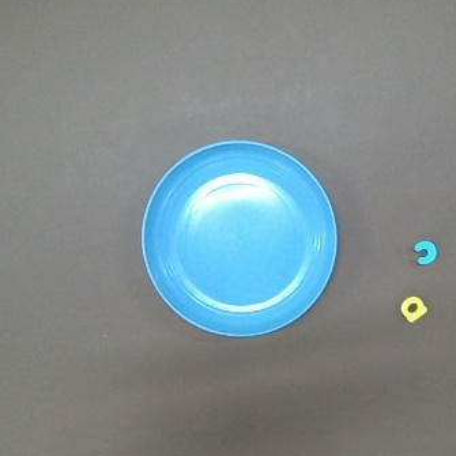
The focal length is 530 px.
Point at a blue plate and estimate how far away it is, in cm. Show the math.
Pixel: (240, 238)
Edges: (170, 169), (308, 307)
Span in the image = sqrt((308 - 170)^2 + (307 - 169)^2) = 195 px
Real span ≈ 19.6 cm
Distance from the camera = focal length * real span / span in the image = 530 * 19.6 / 195 = 53.3 cm
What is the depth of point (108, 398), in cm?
58.0
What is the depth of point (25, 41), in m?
0.517
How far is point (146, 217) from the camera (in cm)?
52.4
